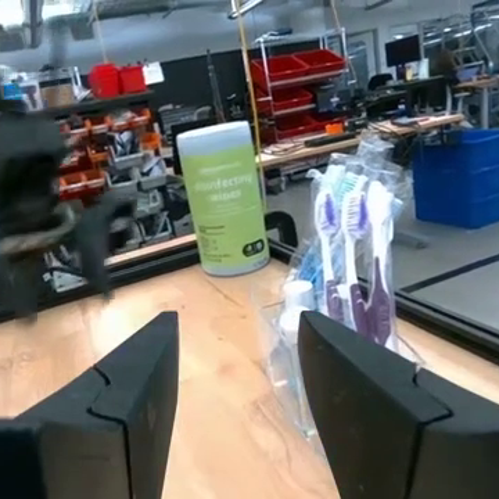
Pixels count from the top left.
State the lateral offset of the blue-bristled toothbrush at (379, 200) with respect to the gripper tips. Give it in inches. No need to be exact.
right: 4 in
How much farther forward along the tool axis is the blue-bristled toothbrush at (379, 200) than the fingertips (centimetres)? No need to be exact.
17 cm
